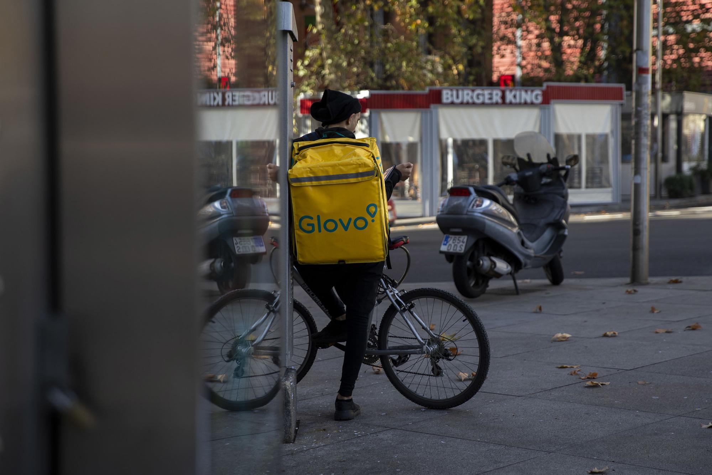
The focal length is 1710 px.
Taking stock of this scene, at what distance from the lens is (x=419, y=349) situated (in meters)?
9.09

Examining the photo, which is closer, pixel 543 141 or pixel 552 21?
pixel 543 141

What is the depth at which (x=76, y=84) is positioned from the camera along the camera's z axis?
1.88m

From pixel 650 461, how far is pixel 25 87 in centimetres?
566

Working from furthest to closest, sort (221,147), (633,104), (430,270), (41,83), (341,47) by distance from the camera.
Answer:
(341,47) > (430,270) > (633,104) > (221,147) > (41,83)

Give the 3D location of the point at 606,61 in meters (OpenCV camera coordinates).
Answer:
(9.27, -6.53, 63.41)

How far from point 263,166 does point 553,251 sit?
15076mm

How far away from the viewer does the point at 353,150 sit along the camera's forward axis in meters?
7.97

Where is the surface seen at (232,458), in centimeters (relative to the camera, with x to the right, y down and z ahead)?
(-20, 36, 274)

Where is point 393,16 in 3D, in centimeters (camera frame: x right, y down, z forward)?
(150, -872, 6762)

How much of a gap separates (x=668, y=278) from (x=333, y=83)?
29111 mm

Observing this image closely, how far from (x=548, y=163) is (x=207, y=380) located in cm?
1766

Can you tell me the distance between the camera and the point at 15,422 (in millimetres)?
1793

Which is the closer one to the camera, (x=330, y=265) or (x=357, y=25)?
(x=330, y=265)

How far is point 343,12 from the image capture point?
1983 inches

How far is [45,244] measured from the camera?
6.07 ft

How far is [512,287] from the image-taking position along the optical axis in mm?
19391

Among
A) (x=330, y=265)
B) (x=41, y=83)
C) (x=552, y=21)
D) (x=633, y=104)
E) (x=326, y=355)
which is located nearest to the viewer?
(x=41, y=83)

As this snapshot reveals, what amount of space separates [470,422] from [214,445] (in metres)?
6.40

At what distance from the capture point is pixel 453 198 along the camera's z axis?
17.5m

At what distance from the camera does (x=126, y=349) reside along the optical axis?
1.92 metres

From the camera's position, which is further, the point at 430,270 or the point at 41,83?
the point at 430,270

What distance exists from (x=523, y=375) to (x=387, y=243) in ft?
8.62
